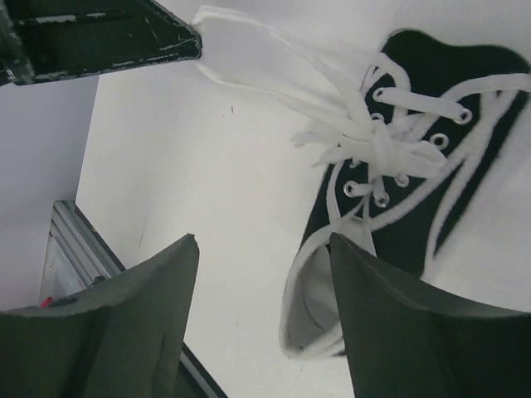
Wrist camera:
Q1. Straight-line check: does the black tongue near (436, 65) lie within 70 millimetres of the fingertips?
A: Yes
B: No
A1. B

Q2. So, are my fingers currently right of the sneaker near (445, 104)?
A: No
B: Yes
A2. A

